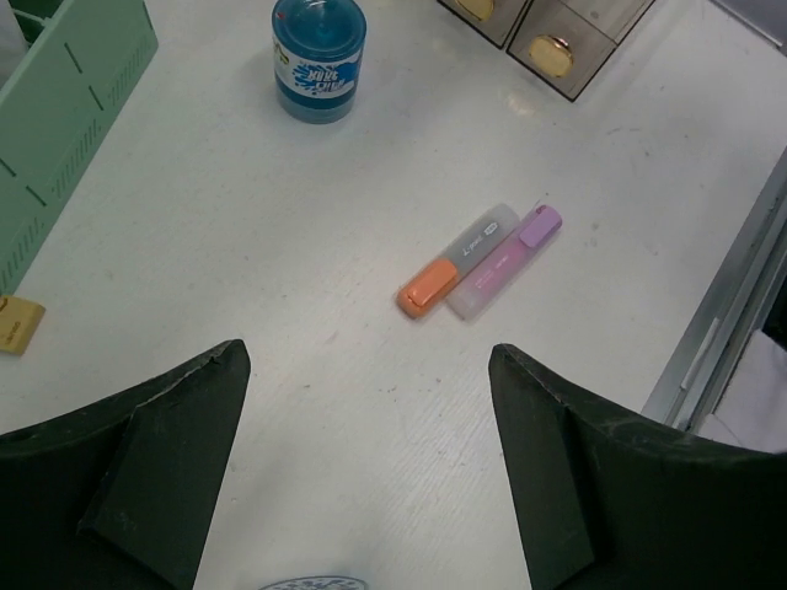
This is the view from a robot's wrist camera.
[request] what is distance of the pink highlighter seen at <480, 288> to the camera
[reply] Around 35.2 cm.
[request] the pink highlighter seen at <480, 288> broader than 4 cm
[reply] No.
